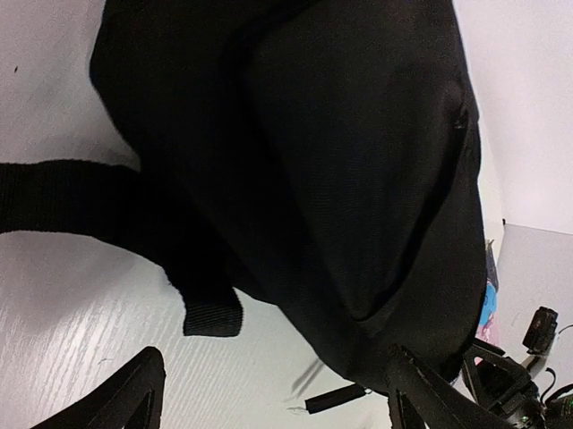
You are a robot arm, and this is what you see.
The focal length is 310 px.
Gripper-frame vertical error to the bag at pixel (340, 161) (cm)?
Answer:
up 3.8
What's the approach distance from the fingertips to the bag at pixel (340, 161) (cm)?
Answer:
10.6
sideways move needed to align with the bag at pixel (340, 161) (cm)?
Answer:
right 3.5
